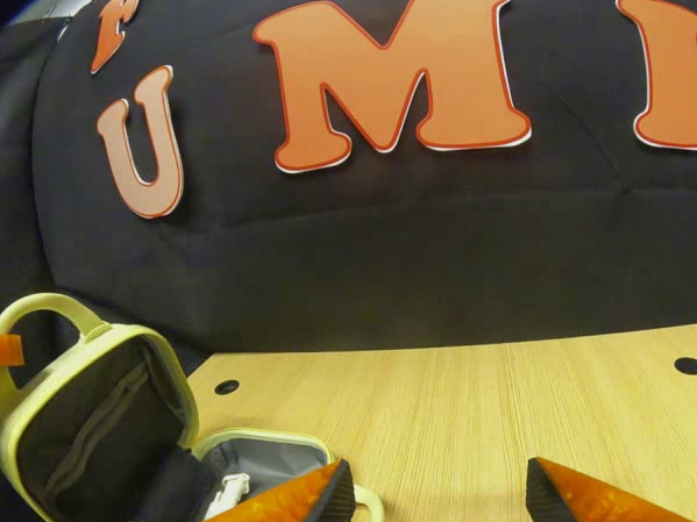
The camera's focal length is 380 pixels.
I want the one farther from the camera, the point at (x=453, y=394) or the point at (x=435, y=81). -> The point at (x=453, y=394).
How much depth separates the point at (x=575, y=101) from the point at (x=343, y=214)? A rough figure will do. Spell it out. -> One hundred sixty millimetres.
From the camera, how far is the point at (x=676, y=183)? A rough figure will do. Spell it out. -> Three hundred sixty-six millimetres.
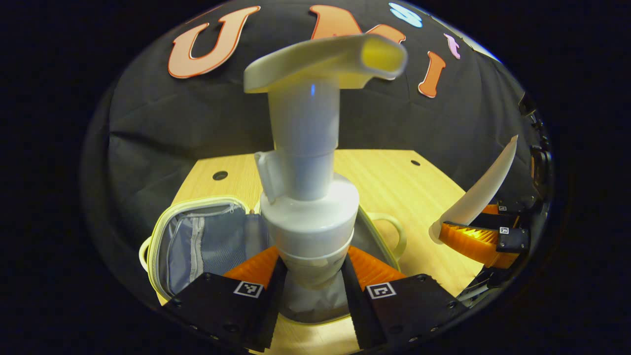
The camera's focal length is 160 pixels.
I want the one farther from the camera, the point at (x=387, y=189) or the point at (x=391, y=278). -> The point at (x=387, y=189).
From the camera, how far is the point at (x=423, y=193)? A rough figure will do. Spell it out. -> Four hundred ninety-five millimetres.
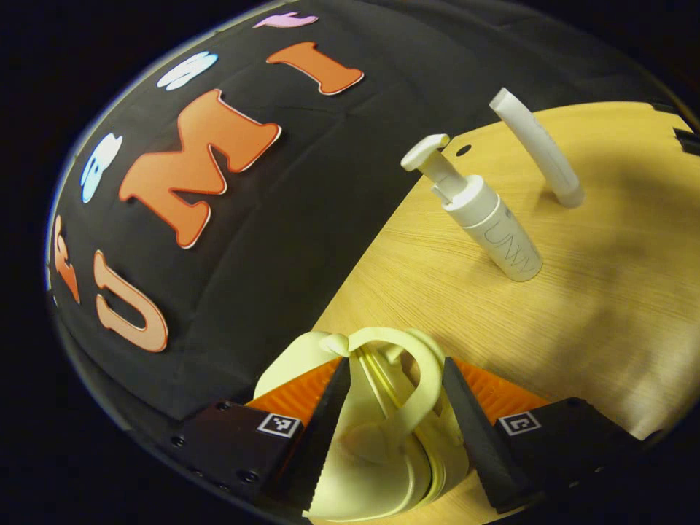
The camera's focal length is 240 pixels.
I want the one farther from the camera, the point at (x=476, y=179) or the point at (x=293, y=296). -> The point at (x=293, y=296).
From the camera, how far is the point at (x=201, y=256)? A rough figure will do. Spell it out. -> Five hundred twenty-four millimetres.
